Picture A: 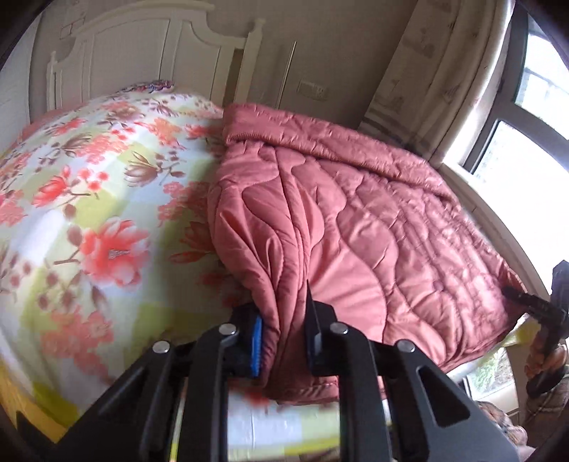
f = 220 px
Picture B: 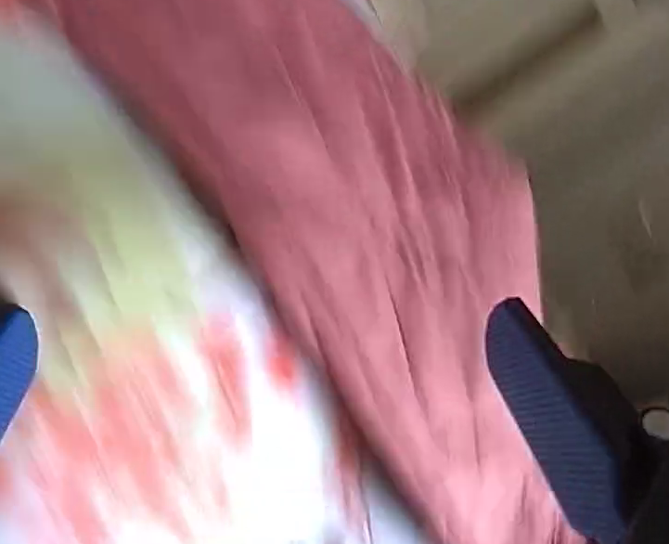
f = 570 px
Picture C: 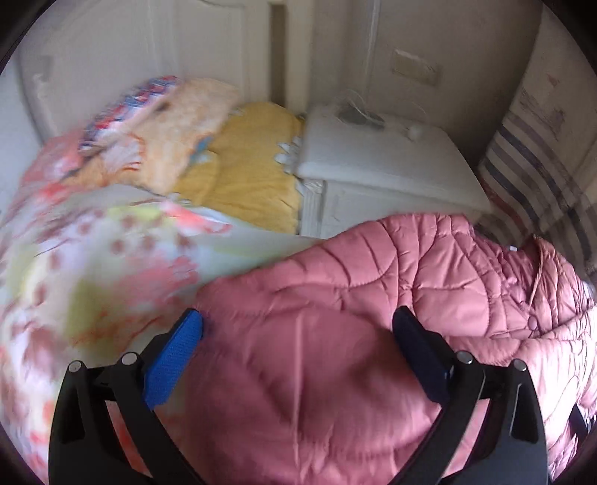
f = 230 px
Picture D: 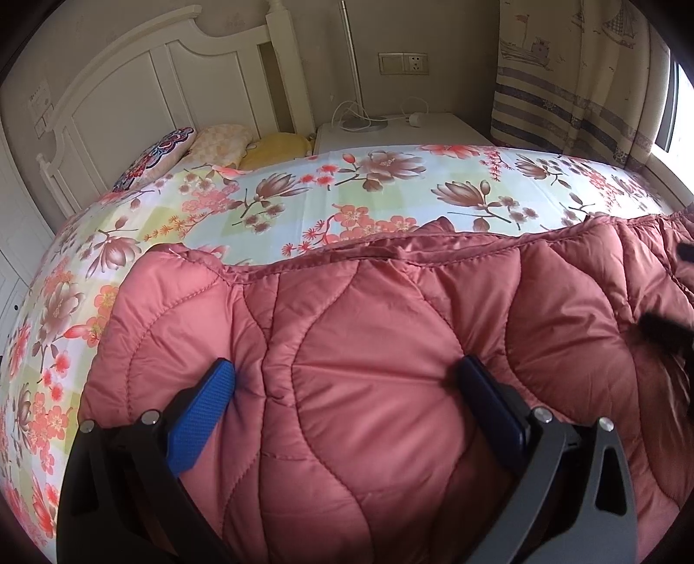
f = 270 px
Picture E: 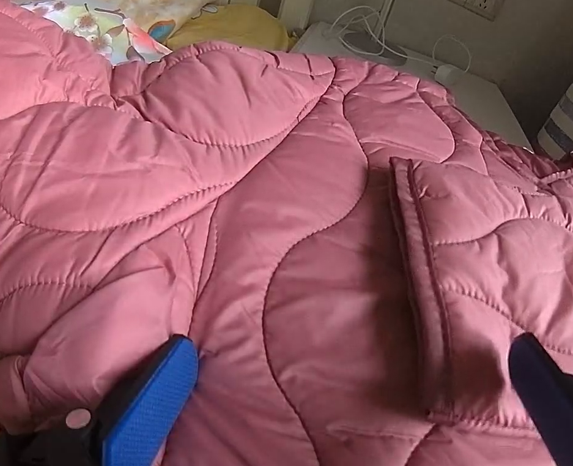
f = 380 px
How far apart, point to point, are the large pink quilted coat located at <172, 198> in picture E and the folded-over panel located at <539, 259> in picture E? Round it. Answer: Approx. 15 cm.
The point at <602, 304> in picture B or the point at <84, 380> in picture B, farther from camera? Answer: The point at <602, 304> in picture B.
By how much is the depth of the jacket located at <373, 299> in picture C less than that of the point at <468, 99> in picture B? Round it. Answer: 91 cm.
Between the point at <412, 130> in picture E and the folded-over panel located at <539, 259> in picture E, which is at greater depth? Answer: The point at <412, 130> in picture E.
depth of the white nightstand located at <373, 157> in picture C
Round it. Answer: Approx. 51 cm.
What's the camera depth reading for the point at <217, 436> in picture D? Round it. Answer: Approx. 9 cm.
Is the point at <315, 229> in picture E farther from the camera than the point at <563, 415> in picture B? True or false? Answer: True.
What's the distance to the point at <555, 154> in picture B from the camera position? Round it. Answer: Approx. 105 cm.
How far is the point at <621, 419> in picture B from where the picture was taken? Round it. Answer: Approx. 8 cm.
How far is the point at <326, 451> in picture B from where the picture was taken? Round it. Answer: Approx. 23 cm.
